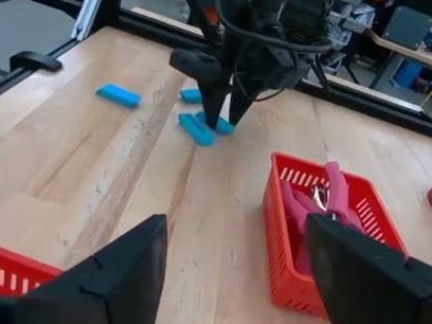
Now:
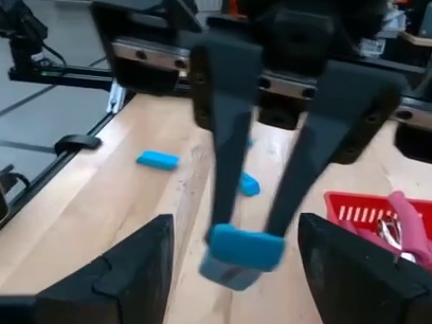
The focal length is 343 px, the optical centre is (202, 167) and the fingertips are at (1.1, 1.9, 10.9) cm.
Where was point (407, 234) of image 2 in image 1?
[333, 200]
